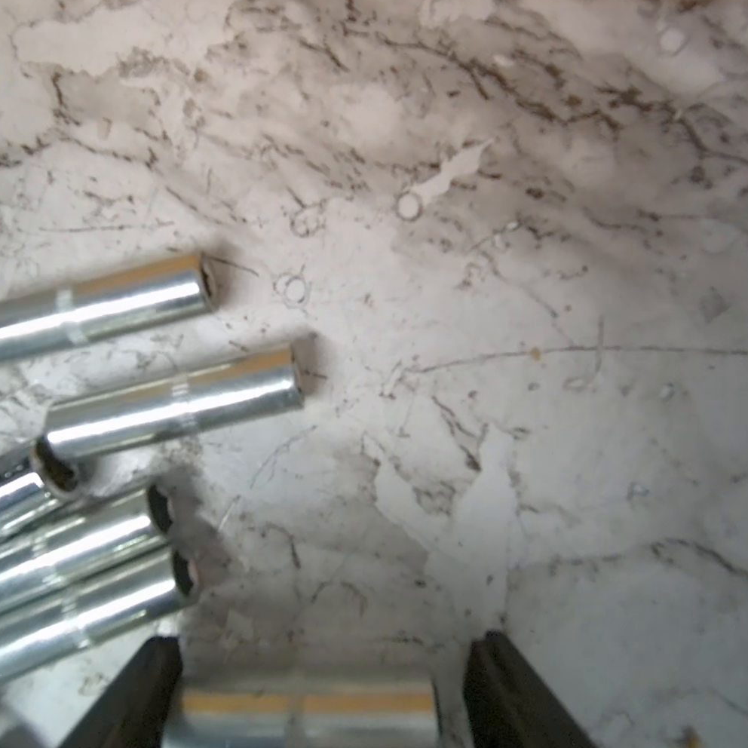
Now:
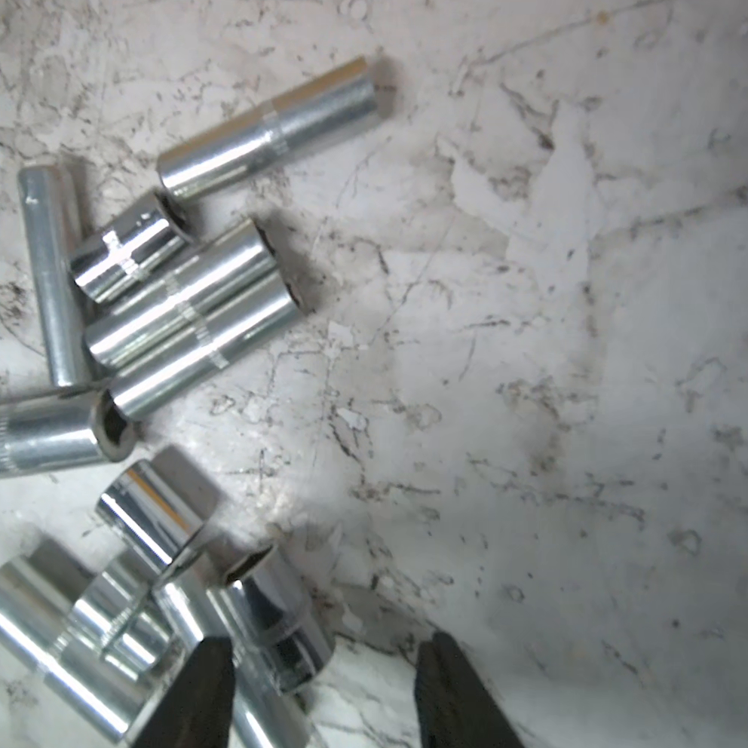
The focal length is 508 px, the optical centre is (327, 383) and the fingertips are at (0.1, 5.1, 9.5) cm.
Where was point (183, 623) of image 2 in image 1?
out of view
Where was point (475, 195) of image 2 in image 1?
[398, 502]
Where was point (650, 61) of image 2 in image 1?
[578, 404]
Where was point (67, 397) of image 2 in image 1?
out of view
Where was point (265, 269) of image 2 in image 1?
[153, 547]
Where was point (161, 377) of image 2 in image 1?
[13, 651]
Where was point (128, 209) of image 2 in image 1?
[8, 453]
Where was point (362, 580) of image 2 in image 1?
out of view
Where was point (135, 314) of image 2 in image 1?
out of view
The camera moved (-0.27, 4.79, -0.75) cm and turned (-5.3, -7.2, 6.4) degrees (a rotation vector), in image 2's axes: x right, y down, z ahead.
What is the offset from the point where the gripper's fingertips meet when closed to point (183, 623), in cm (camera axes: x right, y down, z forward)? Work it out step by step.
Match in image 1: out of view, so can't triangulate
Depth ≈ 11.7 cm
Right of the camera ≈ -3.3 cm
Down from the camera ≈ 5.2 cm
From the fingertips = (right, down, depth) - fingertips = (-3.3, 5.2, 11.7) - (0.1, 5.1, 9.5) = (-3.4, 0.1, 2.2) cm
Between the fingers? no
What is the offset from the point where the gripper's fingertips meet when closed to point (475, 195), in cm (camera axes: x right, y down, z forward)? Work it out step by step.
Match in image 1: (398, 502)
Lens distortion: small, but non-square pixels can throw off triangulation
Depth ≈ 10.8 cm
Right of the camera ≈ 3.2 cm
Down from the camera ≈ -3.7 cm
From the fingertips = (right, down, depth) - fingertips = (3.2, -3.7, 10.8) - (0.1, 5.1, 9.5) = (3.1, -8.8, 1.3) cm
Between the fingers? no
